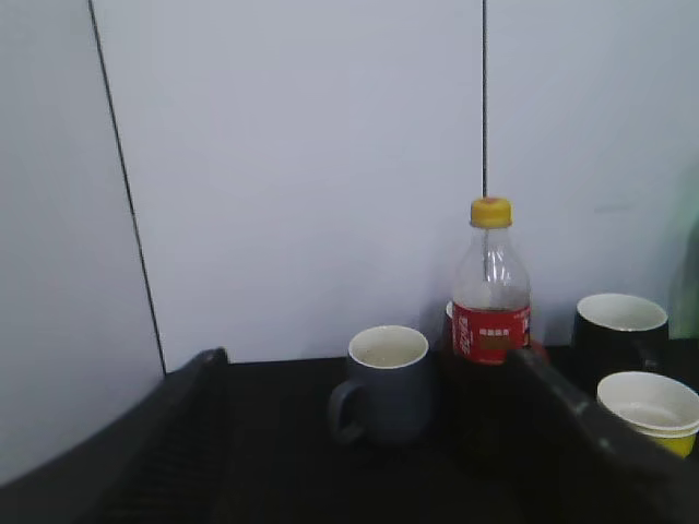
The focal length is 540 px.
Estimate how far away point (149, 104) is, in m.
0.585
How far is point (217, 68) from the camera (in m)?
0.572
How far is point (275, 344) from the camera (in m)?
0.666
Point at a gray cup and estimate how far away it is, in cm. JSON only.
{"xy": [387, 388], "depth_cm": 47.0}
